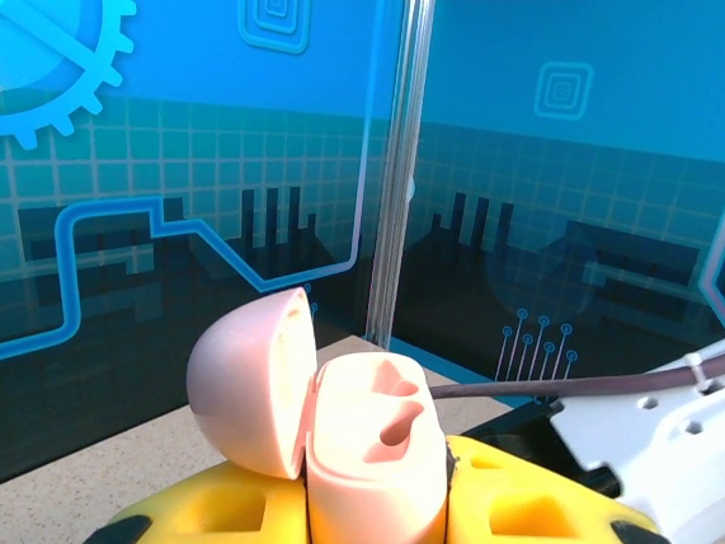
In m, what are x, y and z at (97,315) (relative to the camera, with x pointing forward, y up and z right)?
(0.566, -0.050, -0.303)

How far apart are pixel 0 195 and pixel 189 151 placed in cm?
20.2

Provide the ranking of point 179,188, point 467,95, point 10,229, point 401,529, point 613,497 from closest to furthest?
point 401,529
point 613,497
point 10,229
point 179,188
point 467,95

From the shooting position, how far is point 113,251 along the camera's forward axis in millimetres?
562

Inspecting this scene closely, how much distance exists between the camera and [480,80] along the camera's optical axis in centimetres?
78.3

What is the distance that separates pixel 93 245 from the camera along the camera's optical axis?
54.3 centimetres

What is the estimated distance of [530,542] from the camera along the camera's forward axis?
0.06 meters

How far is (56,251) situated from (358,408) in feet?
1.78

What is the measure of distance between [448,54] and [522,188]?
25.3 cm

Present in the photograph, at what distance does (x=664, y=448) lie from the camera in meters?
0.18

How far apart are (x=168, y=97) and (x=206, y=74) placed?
57 mm

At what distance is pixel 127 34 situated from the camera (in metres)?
0.52

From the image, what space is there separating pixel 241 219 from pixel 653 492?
1.973 ft

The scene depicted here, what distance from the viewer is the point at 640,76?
64.2 centimetres

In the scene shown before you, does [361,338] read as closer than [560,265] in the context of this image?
No

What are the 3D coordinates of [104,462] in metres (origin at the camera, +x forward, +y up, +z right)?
(0.571, -0.221, -0.300)

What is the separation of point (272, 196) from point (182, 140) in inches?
6.32

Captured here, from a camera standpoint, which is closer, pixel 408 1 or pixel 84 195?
pixel 84 195

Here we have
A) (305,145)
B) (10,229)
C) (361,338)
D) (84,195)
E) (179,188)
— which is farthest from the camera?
(361,338)

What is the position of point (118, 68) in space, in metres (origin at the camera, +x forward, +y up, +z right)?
(0.517, 0.211, -0.252)

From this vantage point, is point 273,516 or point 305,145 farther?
point 305,145

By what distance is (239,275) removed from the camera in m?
0.71

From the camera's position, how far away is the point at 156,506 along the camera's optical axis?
0.213 feet
